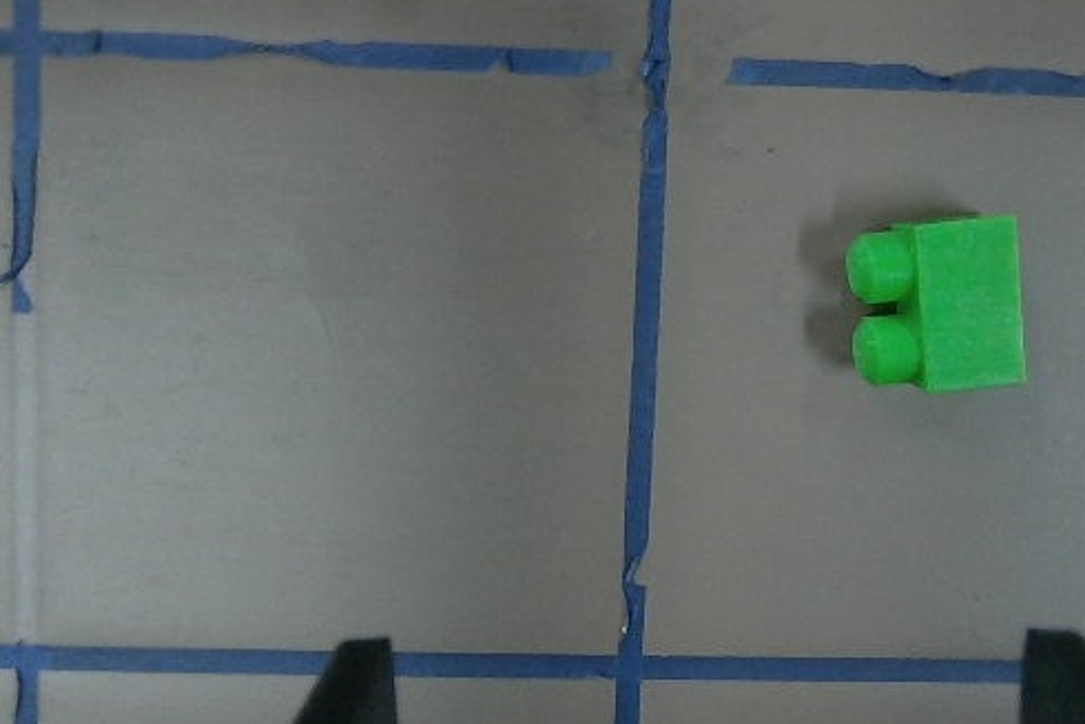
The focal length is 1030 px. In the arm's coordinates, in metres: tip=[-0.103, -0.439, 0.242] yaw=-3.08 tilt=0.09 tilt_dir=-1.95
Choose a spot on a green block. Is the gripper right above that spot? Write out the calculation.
Green block: pixel (944, 277)
Spot straight below the gripper: (634, 417)
Gap right in the picture ≈ 0.113 m
Gap up in the picture ≈ 0.053 m
Picture right, in the arm's axes = (cos(yaw), sin(yaw)) = (cos(-3.08), sin(-3.08)) = (-0.998, -0.062)
Picture up, in the arm's axes = (-sin(yaw), cos(yaw)) = (0.062, -0.998)
Move = gap right * picture right + gap up * picture up = 0.113 * (-0.998, -0.062) + 0.053 * (0.062, -0.998) = (-0.109, -0.060) m
New position = tip + move = (-0.103, -0.439) + (-0.109, -0.060) = (-0.212, -0.499) m
Length of the move = sqrt((-0.109)^2 + (-0.060)^2) = 0.124 m
Lined up (within 0.02 m)? 0.124 >= 0.02, so no
